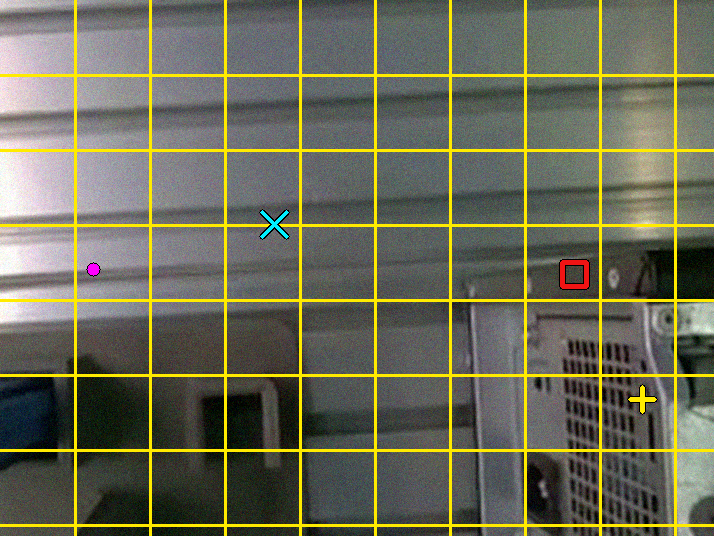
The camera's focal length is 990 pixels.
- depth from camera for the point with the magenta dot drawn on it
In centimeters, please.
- approximately 36.6 cm
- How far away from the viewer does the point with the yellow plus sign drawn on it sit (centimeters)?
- approximately 21.7 cm
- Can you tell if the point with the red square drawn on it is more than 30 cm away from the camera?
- nope
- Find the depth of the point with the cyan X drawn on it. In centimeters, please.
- approximately 37.4 cm
